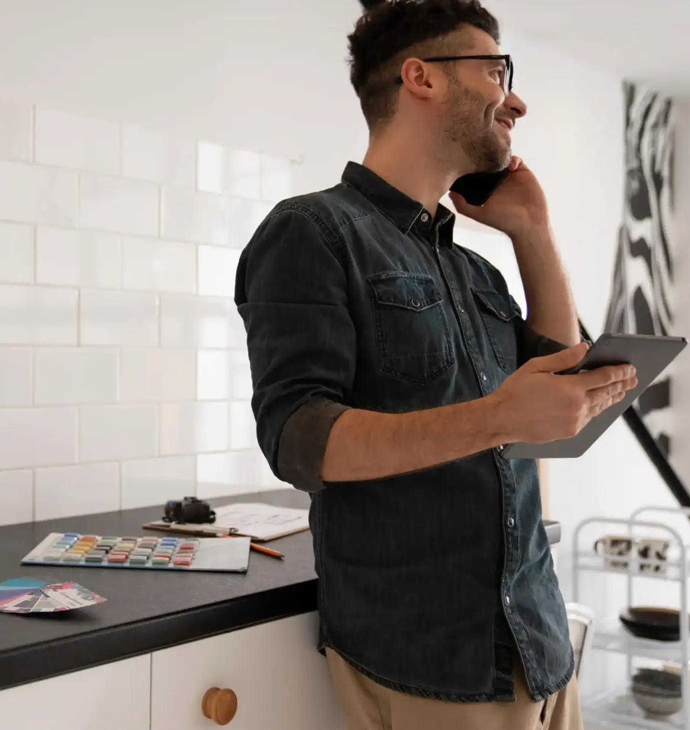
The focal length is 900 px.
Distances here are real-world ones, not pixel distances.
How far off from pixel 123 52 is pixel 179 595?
3.89 ft

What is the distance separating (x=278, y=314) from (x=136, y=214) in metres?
0.93

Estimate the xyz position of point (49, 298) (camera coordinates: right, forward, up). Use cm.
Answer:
(-55, 166, 12)

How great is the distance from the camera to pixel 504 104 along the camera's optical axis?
123 centimetres

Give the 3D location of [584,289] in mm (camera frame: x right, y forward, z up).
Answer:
(875, 3273, 276)

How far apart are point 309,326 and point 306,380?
6cm

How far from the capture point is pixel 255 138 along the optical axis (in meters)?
2.06

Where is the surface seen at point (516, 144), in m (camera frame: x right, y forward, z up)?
(0.56, 2.90, 0.72)

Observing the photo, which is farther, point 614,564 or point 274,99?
point 614,564

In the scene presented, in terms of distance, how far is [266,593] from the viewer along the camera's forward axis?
1115mm

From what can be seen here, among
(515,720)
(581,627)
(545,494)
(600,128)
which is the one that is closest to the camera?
(515,720)

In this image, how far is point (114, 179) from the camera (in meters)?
1.76

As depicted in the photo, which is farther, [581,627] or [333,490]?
[581,627]

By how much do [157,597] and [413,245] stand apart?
54 centimetres

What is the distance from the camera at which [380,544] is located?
1013mm

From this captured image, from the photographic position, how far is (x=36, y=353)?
1.65 meters

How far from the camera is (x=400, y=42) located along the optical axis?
122 centimetres

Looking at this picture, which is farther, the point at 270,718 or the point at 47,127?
the point at 47,127

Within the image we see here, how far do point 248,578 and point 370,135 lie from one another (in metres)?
0.64

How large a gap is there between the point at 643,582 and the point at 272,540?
2.53 meters

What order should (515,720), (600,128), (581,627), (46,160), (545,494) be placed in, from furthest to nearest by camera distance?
(600,128), (545,494), (581,627), (46,160), (515,720)

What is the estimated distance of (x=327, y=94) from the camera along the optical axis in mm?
2254

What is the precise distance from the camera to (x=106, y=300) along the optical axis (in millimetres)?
1747
